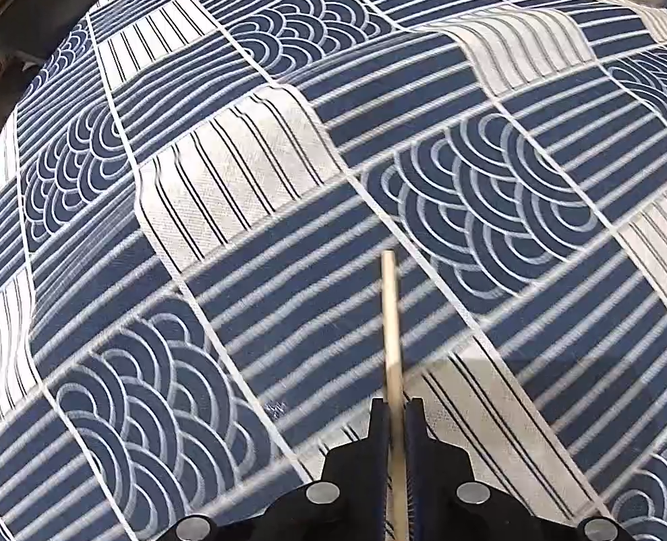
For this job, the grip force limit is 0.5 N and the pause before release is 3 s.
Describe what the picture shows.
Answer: A black gripper holds a thin, light wooden stick above a blue and white patchwork-patterned fabric with stripes and wave-like arcs.
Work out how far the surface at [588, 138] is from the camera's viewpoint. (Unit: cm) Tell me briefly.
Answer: Looks like 15.4 cm.
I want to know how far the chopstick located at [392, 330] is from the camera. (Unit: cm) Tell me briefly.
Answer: Depth: 13.2 cm.
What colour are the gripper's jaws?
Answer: Black
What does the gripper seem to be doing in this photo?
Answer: Holding a thin stick
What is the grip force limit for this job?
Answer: 0.5 N
